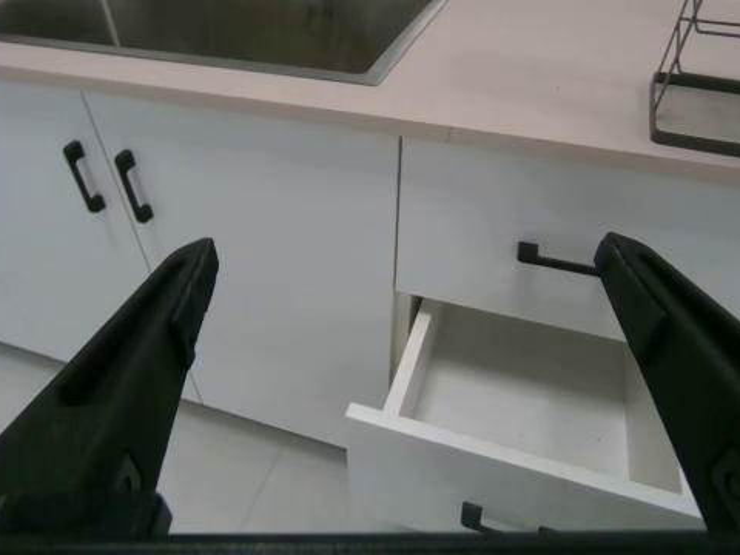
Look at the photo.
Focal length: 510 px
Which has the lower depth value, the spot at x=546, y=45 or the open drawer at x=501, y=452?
The open drawer at x=501, y=452 is nearer.
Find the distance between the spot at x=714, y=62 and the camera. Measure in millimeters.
The spot at x=714, y=62 sits about 618 mm away.
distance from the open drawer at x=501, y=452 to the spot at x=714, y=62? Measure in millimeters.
It's about 541 mm.
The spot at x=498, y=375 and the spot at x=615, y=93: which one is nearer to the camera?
Pretty sure it's the spot at x=615, y=93.
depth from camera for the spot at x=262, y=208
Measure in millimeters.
Depth: 620 mm.
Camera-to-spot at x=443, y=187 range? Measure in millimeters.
Around 530 mm.
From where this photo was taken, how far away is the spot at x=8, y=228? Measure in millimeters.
The spot at x=8, y=228 sits about 812 mm away.
